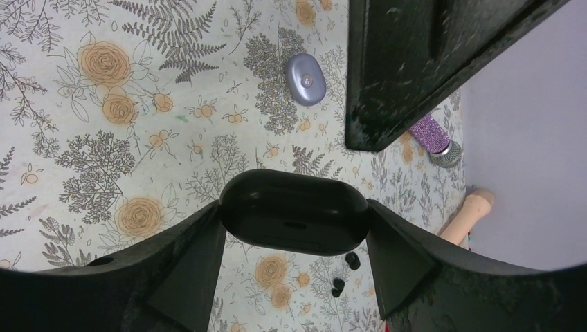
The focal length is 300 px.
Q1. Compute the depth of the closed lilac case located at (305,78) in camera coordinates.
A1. Roughly 35.8cm.

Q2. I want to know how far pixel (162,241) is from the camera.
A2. Roughly 9.0cm.

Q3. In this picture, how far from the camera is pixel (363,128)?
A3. Roughly 9.2cm.

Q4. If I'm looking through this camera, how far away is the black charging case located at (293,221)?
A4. Roughly 12.0cm.

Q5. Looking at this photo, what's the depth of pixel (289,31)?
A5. Roughly 36.9cm.

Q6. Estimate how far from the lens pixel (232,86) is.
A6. Roughly 33.5cm.

